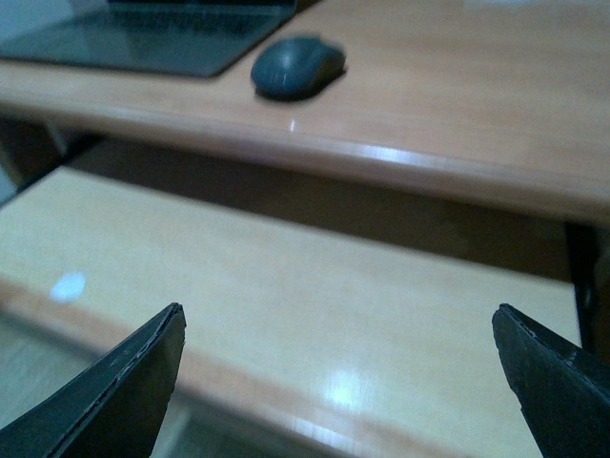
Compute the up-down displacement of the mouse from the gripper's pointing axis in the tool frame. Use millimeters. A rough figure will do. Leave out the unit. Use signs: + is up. +33
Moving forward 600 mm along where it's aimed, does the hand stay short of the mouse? no
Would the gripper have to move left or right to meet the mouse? left
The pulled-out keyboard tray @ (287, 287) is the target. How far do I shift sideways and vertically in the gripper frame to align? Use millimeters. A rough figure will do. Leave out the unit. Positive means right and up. (-21, -97)
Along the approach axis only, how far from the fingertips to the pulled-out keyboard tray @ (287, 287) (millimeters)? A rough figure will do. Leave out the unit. 136
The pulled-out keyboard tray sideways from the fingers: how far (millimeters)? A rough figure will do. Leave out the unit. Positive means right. -21
